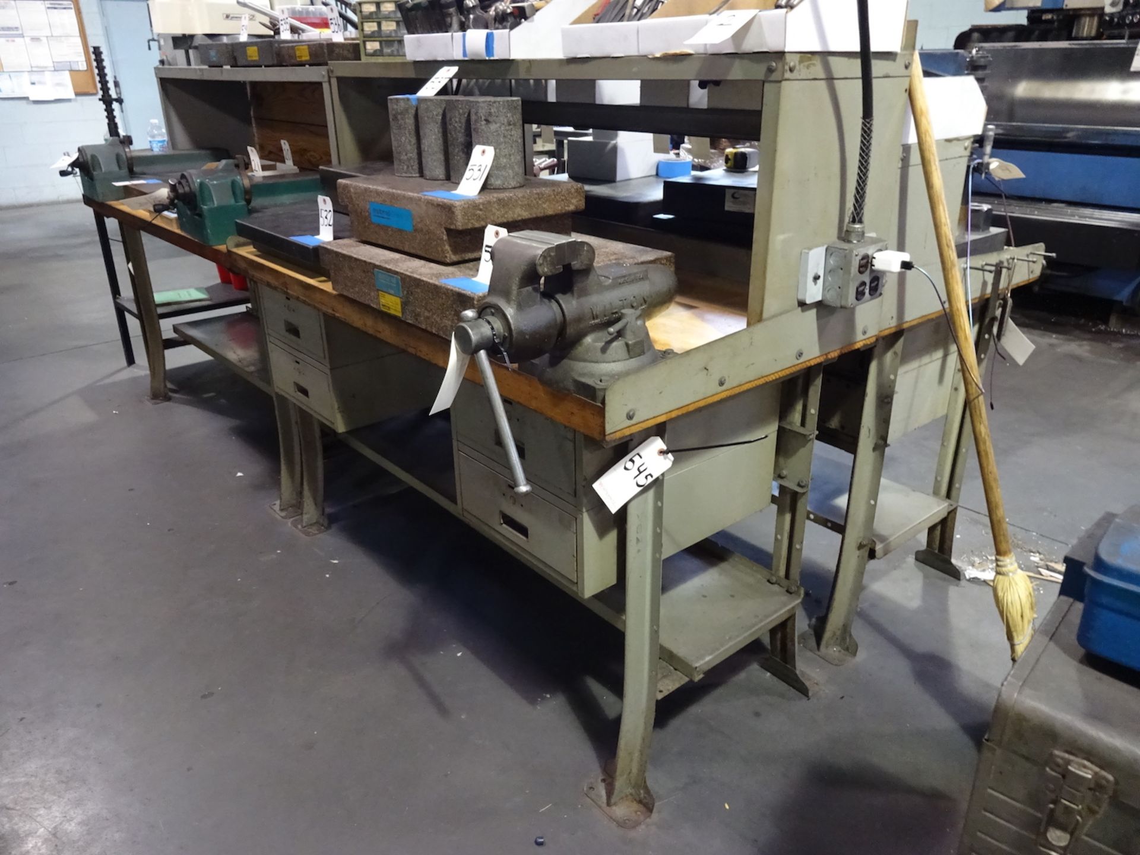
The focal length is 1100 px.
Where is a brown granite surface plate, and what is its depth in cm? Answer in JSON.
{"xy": [430, 277], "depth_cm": 188.7}
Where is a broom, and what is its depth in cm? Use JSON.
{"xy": [947, 253], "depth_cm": 185.4}
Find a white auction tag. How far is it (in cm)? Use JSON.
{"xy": [450, 377], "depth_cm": 161.5}
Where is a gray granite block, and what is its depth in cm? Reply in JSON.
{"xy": [500, 138], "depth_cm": 201.5}
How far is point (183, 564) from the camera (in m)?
2.854
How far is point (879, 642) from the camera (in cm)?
250.4
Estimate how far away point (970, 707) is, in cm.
229.0
